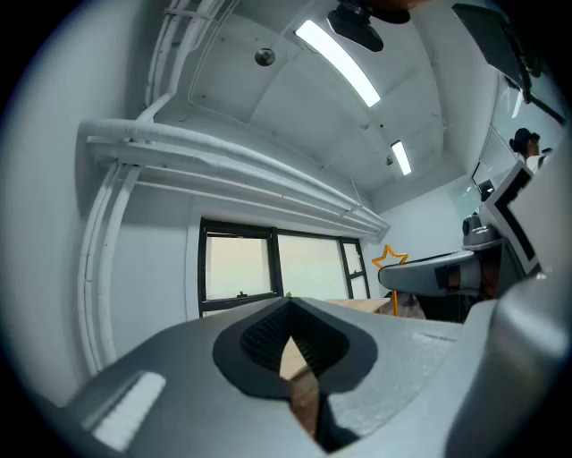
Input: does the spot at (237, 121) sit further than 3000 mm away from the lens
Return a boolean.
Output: False
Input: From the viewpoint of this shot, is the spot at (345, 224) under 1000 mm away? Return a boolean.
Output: False
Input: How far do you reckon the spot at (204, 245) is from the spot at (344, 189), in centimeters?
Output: 294.6 cm.
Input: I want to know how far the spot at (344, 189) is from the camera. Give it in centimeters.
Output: 290.7 cm.
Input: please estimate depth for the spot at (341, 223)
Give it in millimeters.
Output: 2466 mm.
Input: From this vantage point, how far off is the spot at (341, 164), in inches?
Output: 105.9 in.
